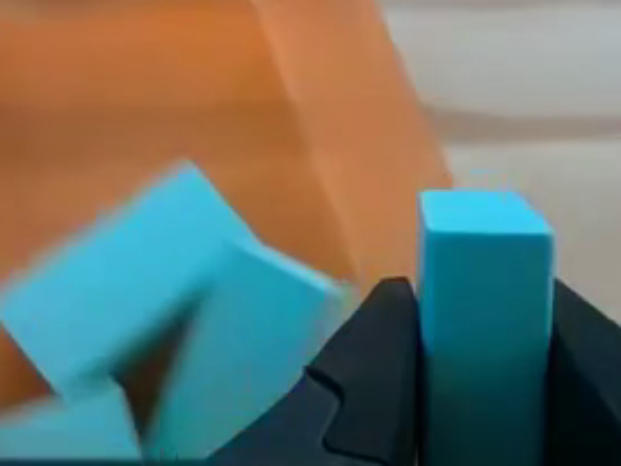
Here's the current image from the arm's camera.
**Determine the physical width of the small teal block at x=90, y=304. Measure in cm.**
3.2cm

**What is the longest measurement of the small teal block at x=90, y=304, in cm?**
6.0cm

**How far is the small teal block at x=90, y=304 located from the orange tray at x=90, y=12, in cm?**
11.2cm

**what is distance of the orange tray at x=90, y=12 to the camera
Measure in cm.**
24.6cm

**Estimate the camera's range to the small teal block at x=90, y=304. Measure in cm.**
18.2cm

